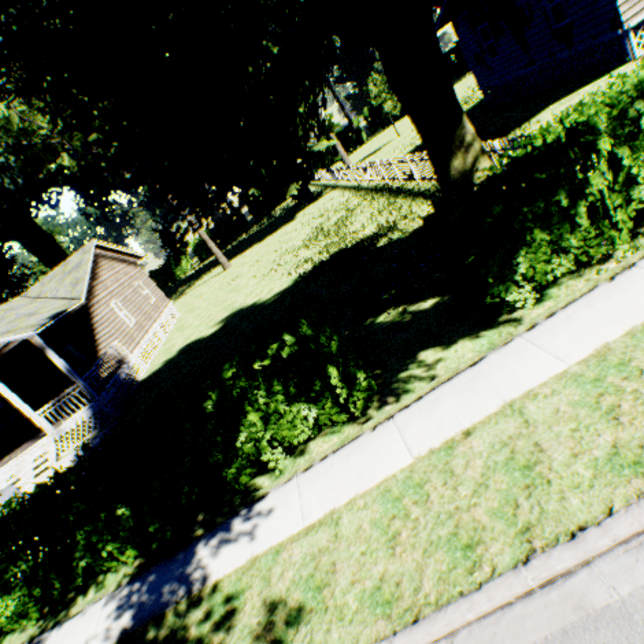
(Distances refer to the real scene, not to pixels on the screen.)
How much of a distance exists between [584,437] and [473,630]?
221 centimetres

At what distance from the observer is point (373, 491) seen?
555 centimetres

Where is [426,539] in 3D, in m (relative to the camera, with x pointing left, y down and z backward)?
(-1.12, 2.33, -4.50)

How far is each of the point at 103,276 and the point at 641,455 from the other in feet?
84.3

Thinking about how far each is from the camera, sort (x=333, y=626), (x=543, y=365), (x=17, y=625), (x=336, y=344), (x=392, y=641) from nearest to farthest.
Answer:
(x=392, y=641) → (x=333, y=626) → (x=543, y=365) → (x=336, y=344) → (x=17, y=625)

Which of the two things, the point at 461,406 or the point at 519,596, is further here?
the point at 461,406

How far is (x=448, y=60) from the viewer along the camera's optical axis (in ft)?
198

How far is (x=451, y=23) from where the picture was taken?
23803 mm

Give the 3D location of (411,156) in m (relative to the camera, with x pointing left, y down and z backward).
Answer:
(-3.60, -6.55, -18.63)

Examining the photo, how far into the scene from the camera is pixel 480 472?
4.86 metres

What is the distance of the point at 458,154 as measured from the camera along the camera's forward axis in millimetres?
7845

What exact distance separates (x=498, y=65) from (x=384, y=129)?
125 feet

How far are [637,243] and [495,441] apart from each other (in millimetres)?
4236

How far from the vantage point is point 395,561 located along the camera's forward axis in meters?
4.49

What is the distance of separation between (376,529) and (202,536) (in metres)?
3.44

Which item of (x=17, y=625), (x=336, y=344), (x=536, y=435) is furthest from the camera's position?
(x=17, y=625)

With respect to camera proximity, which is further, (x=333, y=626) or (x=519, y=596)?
(x=333, y=626)

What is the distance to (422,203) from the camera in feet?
54.4

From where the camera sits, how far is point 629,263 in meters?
6.52

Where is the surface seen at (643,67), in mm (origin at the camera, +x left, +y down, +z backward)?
(-4789, -3741, -7119)

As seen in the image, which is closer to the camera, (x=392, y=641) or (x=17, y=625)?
(x=392, y=641)

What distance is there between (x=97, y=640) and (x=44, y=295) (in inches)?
827

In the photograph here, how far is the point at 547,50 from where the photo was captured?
1882 cm
